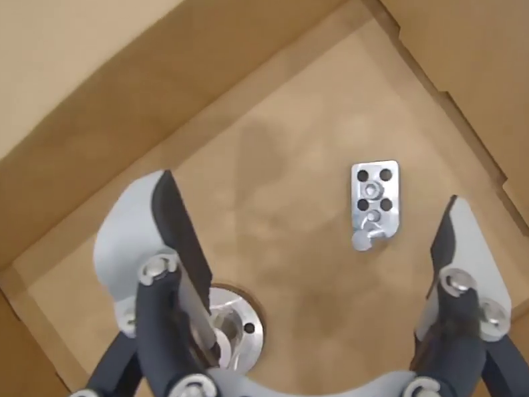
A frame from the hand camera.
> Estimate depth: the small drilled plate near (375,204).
Around 18.7 centimeters
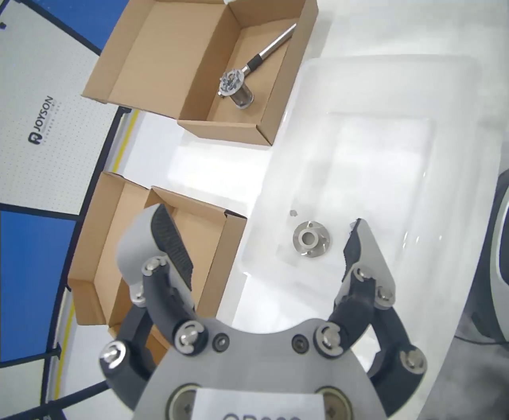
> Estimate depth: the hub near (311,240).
Around 28.8 centimeters
